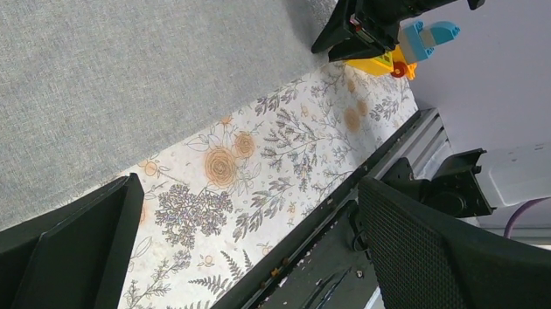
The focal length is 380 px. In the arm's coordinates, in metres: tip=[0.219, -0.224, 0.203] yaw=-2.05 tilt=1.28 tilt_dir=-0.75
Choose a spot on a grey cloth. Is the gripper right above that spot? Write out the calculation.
Grey cloth: pixel (82, 35)
Spot straight below the gripper: (84, 213)
Gap right in the picture ≈ -0.021 m
Gap up in the picture ≈ 0.145 m
Picture right, in the arm's axes = (cos(yaw), sin(yaw)) = (cos(-2.05), sin(-2.05)) = (-0.461, -0.887)
Picture up, in the arm's axes = (-sin(yaw), cos(yaw)) = (0.887, -0.461)
Move = gap right × picture right + gap up × picture up = -0.021 × (-0.461, -0.887) + 0.145 × (0.887, -0.461) = (0.138, -0.048) m
New position = tip + move = (0.219, -0.224) + (0.138, -0.048) = (0.357, -0.272) m
Distance to move = √(0.138² + (-0.048)²) = 0.146 m
Lined up (within 0.02 m)? 0.146 ≥ 0.02, so no
